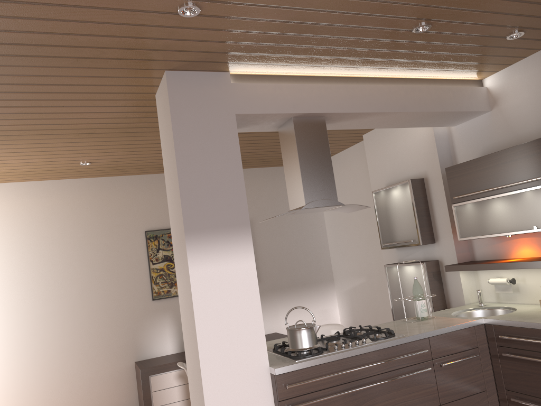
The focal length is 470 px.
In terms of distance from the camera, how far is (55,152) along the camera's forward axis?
4.13 meters

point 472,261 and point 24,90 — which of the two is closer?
point 24,90

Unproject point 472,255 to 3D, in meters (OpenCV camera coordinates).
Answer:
(1.74, 0.45, 4.03)

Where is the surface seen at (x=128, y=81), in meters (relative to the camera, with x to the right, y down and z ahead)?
(-0.86, -0.74, 2.84)

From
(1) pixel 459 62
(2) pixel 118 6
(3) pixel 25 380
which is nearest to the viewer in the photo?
(2) pixel 118 6

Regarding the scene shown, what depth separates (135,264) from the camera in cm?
535

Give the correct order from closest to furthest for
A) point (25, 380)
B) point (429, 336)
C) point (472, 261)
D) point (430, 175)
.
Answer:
1. point (429, 336)
2. point (472, 261)
3. point (430, 175)
4. point (25, 380)

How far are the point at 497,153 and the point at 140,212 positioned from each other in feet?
12.5

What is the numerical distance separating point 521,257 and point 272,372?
7.16 ft

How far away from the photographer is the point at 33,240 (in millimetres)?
5001

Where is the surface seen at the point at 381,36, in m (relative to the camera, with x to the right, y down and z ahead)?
(0.64, -0.97, 2.72)

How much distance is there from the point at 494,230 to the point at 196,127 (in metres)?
2.26

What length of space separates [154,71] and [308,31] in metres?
0.93

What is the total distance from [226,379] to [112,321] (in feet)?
9.75

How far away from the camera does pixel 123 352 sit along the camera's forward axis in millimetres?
5158

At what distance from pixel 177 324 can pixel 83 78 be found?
11.3ft

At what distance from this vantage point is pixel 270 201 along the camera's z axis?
610 cm

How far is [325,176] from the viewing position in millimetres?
3148

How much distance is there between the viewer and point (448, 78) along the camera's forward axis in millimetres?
3626

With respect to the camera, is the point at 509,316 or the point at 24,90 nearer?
the point at 24,90

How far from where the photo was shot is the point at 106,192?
17.6 ft

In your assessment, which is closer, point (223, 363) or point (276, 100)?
point (223, 363)

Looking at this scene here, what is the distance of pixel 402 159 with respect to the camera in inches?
178
